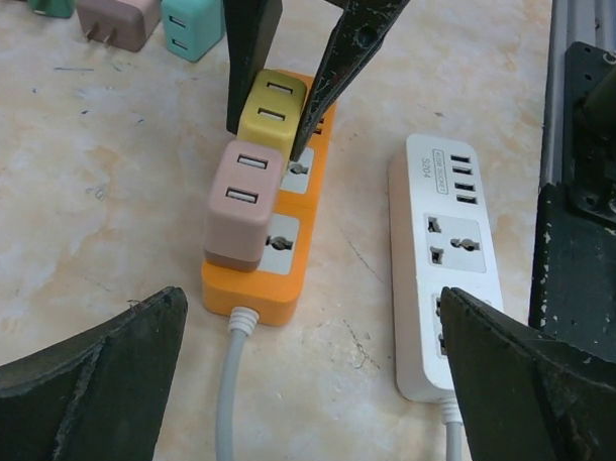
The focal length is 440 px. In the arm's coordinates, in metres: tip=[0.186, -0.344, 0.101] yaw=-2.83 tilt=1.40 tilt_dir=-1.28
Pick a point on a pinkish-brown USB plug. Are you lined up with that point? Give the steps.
Pinkish-brown USB plug: pixel (245, 186)
Spot straight below the gripper: (287, 365)
Gap right in the image ≈ -0.026 m
Gap up in the image ≈ 0.049 m
Image right, in the arm's axes = (cos(yaw), sin(yaw)) = (cos(-2.83), sin(-2.83)) = (-0.952, -0.307)
Image up, in the arm's axes = (-sin(yaw), cos(yaw)) = (0.307, -0.952)
Move = gap right * image right + gap up * image up = -0.026 * (-0.952, -0.307) + 0.049 * (0.307, -0.952) = (0.040, -0.039) m
New position = tip + move = (0.186, -0.344) + (0.040, -0.039) = (0.226, -0.383) m
Length of the move = sqrt(0.040^2 + (-0.039)^2) = 0.056 m
Lined up (within 0.02 m)? 0.056 >= 0.02, so no
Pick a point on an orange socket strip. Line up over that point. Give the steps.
Orange socket strip: pixel (264, 292)
Spot straight below the gripper: (287, 365)
Gap right in the image ≈ -0.015 m
Gap up in the image ≈ 0.024 m
Image right, in the arm's axes = (cos(yaw), sin(yaw)) = (cos(-2.83), sin(-2.83)) = (-0.952, -0.307)
Image up, in the arm's axes = (-sin(yaw), cos(yaw)) = (0.307, -0.952)
Move = gap right * image right + gap up * image up = -0.015 * (-0.952, -0.307) + 0.024 * (0.307, -0.952) = (0.022, -0.018) m
New position = tip + move = (0.186, -0.344) + (0.022, -0.018) = (0.208, -0.362) m
Length of the move = sqrt(0.022^2 + (-0.018)^2) = 0.028 m
Lined up already (within 0.02 m)? 0.028 >= 0.02, so no
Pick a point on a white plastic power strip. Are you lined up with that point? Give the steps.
White plastic power strip: pixel (441, 247)
Spot straight below the gripper: (287, 365)
Gap right in the image ≈ 0.080 m
Gap up in the image ≈ 0.059 m
Image right, in the arm's axes = (cos(yaw), sin(yaw)) = (cos(-2.83), sin(-2.83)) = (-0.952, -0.307)
Image up, in the arm's axes = (-sin(yaw), cos(yaw)) = (0.307, -0.952)
Move = gap right * image right + gap up * image up = 0.080 * (-0.952, -0.307) + 0.059 * (0.307, -0.952) = (-0.058, -0.081) m
New position = tip + move = (0.186, -0.344) + (-0.058, -0.081) = (0.128, -0.425) m
Length of the move = sqrt((-0.058)^2 + (-0.081)^2) = 0.100 m
Lined up (within 0.02 m)? 0.100 >= 0.02, so no
